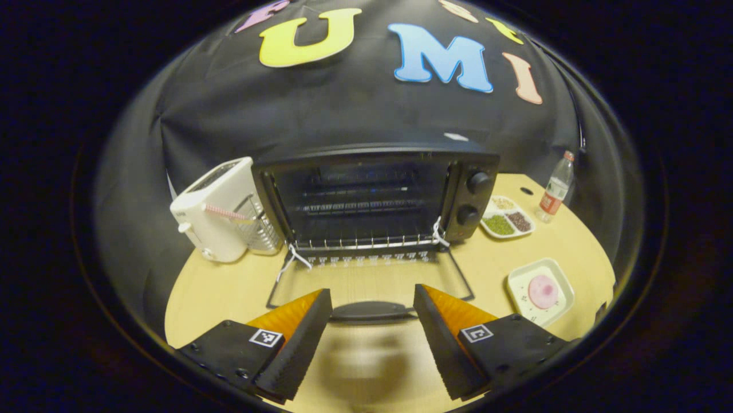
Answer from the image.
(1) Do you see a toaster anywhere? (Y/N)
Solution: Y
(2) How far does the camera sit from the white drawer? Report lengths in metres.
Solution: I can't tell, because I don't see any white drawer.
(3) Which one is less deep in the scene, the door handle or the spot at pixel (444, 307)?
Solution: the spot at pixel (444, 307)
